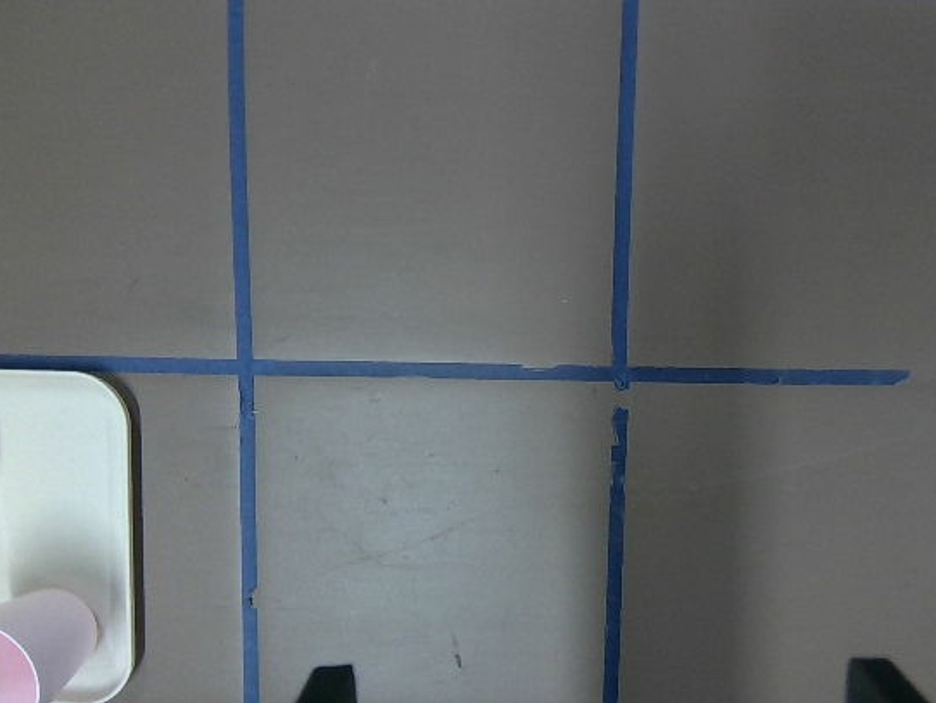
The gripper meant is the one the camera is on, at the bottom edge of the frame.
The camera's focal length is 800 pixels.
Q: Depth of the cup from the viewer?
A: 464 mm
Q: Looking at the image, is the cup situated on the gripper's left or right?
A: left
